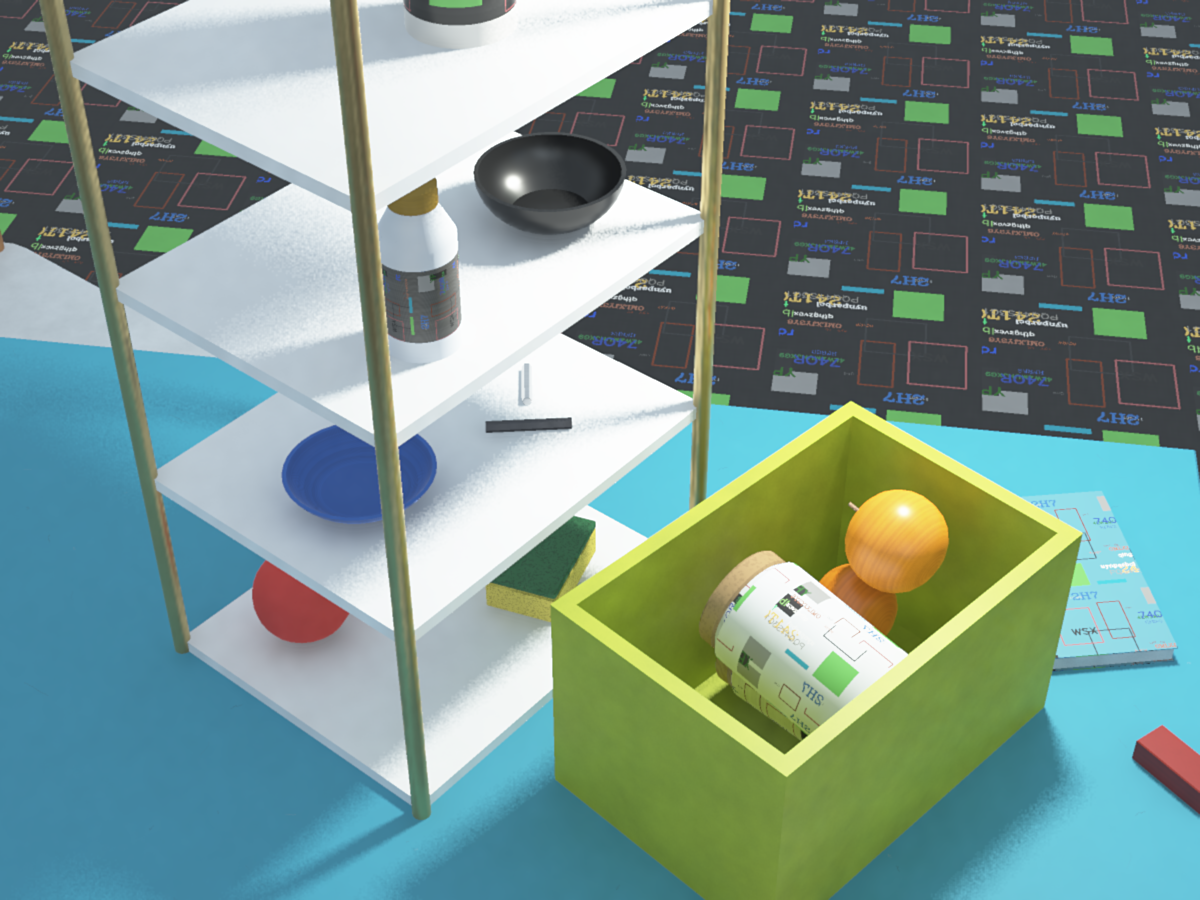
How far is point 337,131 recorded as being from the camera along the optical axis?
3.346ft

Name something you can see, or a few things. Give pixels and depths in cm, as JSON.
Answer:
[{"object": "sponge", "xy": [545, 571], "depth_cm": 140.0}, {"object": "bottle", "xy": [420, 277], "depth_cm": 108.3}]

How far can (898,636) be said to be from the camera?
140.2 centimetres

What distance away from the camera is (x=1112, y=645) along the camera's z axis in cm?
137.8

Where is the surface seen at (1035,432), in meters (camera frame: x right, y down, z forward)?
(0.609, -0.024, 2.603)

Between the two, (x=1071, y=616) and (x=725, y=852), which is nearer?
(x=725, y=852)

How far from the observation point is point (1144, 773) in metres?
1.302

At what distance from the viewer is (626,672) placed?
45.65 inches

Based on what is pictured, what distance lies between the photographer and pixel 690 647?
132.6 cm

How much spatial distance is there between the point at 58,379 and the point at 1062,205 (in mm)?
1906

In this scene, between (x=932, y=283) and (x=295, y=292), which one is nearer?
(x=295, y=292)

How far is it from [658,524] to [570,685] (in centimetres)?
30.6

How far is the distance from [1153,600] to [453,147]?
70.3 centimetres

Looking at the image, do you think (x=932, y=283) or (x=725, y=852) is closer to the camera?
(x=725, y=852)

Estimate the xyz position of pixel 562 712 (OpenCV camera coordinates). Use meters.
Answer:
(-0.025, 0.176, 1.245)

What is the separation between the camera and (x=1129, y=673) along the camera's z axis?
1376mm

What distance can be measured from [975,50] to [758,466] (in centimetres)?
238.1

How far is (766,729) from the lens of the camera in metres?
1.330
